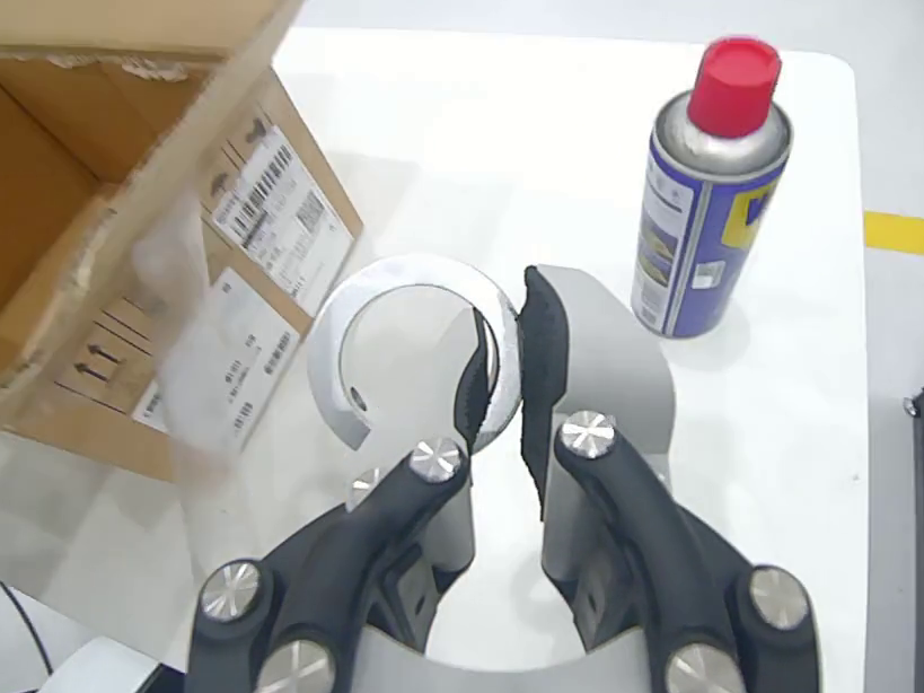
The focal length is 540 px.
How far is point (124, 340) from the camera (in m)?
0.254
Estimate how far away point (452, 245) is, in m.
0.436
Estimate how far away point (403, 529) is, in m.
0.077
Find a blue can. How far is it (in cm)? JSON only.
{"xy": [719, 141], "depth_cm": 23.4}
